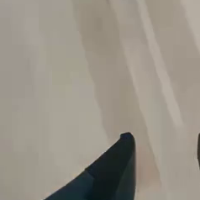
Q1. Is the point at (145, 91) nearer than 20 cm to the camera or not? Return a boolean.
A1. false

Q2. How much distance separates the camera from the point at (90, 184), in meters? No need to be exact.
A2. 0.07

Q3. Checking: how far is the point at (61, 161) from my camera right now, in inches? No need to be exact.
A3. 14

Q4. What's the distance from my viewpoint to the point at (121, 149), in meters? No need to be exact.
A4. 0.09

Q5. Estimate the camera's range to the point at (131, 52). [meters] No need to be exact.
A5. 0.36

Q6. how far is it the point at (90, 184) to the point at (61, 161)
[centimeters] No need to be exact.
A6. 29

